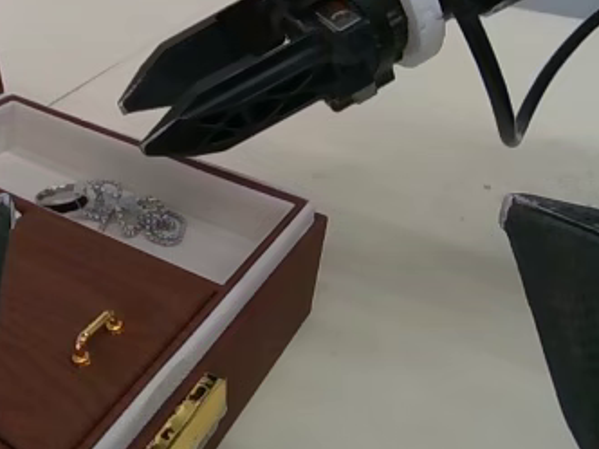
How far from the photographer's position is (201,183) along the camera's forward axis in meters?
0.290

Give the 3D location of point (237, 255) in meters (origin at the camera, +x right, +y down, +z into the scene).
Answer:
(-0.026, 0.012, 0.288)

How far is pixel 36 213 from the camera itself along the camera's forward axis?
9.73 inches

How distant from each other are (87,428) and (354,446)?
11.1cm

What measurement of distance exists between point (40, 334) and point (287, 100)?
0.116m

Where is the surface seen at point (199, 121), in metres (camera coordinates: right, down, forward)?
(-0.036, -0.036, 0.249)

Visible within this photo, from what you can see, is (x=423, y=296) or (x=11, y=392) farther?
(x=423, y=296)

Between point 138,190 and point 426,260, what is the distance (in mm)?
142

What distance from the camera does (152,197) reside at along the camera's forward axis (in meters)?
0.306

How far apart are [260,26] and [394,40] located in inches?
2.33

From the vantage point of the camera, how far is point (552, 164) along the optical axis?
1.465 ft

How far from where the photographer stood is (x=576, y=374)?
0.092 m

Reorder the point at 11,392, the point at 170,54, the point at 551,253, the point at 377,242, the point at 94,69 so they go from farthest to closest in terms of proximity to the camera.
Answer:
1. the point at 94,69
2. the point at 377,242
3. the point at 170,54
4. the point at 11,392
5. the point at 551,253

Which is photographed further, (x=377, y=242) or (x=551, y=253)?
(x=377, y=242)

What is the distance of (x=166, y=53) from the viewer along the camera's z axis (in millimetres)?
287

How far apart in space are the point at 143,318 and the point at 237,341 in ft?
0.109

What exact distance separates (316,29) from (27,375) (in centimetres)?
14.4

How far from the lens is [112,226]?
0.299 metres

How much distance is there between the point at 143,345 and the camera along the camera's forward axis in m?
0.205

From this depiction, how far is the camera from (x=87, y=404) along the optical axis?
0.186 metres

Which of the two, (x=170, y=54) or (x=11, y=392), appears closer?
(x=11, y=392)

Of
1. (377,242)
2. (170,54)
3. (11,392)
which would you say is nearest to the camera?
(11,392)

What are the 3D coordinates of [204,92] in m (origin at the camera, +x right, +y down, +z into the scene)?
(-0.033, -0.046, 0.246)
